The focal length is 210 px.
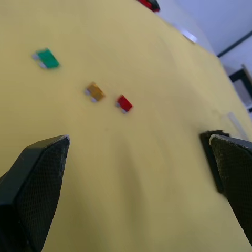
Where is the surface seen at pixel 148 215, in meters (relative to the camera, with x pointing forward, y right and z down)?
(0.180, 0.019, 0.078)

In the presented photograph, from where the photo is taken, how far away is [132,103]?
244mm

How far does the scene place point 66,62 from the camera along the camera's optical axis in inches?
7.96

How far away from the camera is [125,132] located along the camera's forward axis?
0.695 feet

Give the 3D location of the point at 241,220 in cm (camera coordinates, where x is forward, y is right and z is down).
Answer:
(7.8, 4.3, 3.6)

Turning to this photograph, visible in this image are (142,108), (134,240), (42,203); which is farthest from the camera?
(142,108)

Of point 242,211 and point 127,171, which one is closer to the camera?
point 242,211

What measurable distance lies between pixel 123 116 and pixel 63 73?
0.075 metres

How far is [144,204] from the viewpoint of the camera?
0.182 metres

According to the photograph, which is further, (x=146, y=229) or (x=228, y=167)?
(x=146, y=229)

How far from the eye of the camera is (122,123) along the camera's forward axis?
0.709ft

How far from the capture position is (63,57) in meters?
0.203

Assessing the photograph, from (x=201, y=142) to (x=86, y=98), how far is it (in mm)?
203

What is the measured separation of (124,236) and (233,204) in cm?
9.5

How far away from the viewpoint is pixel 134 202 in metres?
0.177

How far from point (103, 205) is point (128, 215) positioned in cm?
2.8

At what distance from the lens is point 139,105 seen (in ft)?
0.834
